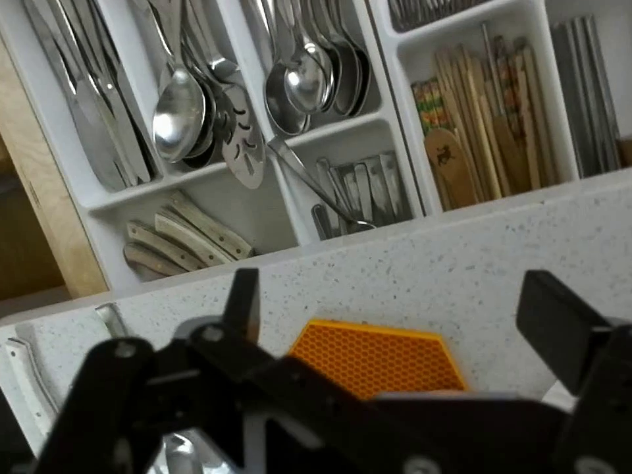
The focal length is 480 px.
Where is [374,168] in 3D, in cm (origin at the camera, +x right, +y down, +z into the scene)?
(5.7, -6.7, 47.8)

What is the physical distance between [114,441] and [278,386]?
0.030m

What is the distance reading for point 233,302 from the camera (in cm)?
13.2

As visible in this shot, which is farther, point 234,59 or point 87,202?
point 87,202

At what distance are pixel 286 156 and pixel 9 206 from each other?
56.56 inches

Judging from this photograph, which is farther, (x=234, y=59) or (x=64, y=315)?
(x=234, y=59)

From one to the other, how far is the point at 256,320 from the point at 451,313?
0.771 feet

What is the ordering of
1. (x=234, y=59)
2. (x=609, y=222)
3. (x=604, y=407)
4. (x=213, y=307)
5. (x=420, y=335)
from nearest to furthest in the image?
(x=604, y=407), (x=609, y=222), (x=420, y=335), (x=213, y=307), (x=234, y=59)

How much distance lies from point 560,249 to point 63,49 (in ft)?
1.699

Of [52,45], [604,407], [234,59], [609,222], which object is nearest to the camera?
[604,407]

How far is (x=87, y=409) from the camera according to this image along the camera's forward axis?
0.290 feet

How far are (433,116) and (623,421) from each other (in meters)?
0.400

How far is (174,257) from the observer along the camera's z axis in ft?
1.790

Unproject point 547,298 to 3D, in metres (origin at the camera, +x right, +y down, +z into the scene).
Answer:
(0.068, 0.018, 0.146)

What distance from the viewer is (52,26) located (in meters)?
0.509

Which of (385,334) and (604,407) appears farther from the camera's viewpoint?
(385,334)

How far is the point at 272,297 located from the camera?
378 millimetres

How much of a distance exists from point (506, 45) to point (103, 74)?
1.313 feet

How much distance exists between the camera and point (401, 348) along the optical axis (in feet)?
1.172

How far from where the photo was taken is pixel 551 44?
0.408 metres

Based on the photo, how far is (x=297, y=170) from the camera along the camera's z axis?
0.463 metres

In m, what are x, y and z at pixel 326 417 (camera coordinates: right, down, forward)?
(0.002, 0.031, 0.083)

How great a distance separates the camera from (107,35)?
0.493m
